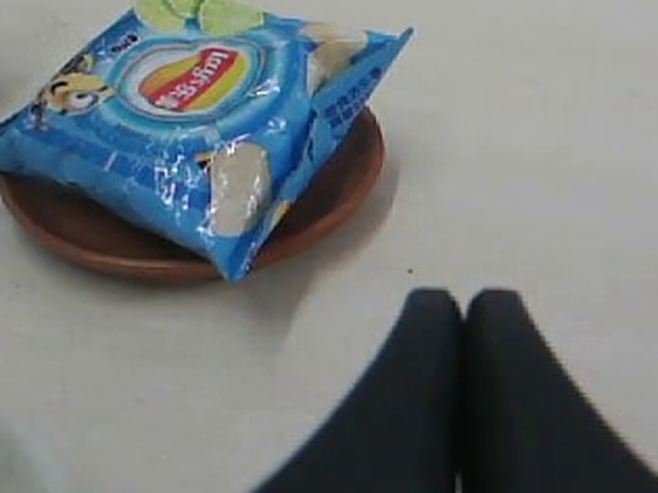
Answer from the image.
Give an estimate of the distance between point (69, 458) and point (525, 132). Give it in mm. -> 249
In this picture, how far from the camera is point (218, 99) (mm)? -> 397
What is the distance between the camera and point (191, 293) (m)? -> 0.39
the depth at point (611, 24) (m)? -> 0.57
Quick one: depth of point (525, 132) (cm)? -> 48
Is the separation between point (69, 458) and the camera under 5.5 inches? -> nope
